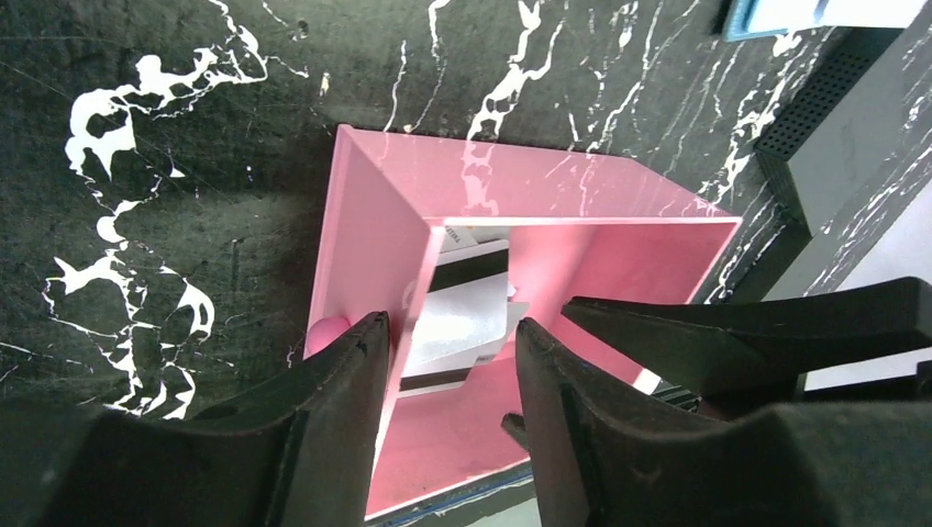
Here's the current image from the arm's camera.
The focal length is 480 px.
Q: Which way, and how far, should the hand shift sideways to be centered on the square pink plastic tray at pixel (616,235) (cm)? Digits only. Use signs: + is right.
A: 9.2
